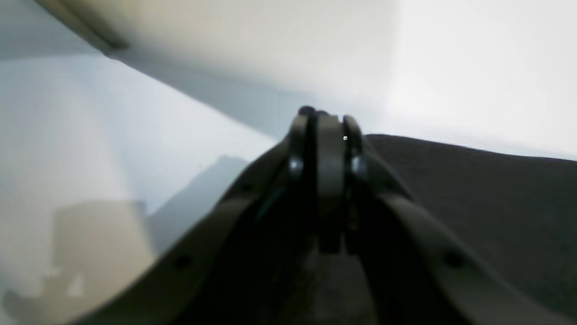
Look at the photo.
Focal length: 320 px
[request] Pixel (x=456, y=114) is how far from the camera? No need to be exact.
[reply] Its depth is about 22 cm.
[request] Pixel (x=44, y=153) is it farther from camera than pixel (x=190, y=273)?
[reply] yep
[request] Using depth, how far is pixel (x=456, y=114) from pixel (x=497, y=4)? No need to be exact.
[reply] 9 cm or so.
[request] the depth at pixel (x=497, y=4)? No need to be exact.
[reply] I'd say 22 cm.
[request] Is the separation between pixel (x=295, y=96) and the camera under 12 cm?
[reply] nope
[request] From where this photo was taken, how far away is pixel (x=84, y=302)? No need to be exact.
[reply] That's 21 cm.
[request] Work out how far pixel (x=295, y=96) is from pixel (x=84, y=302). No need to be exact.
[reply] About 19 cm, straight-line.
[request] Measure how far pixel (x=573, y=113) and pixel (x=44, y=153) are from each other. No need to be exact.
[reply] I get 37 cm.
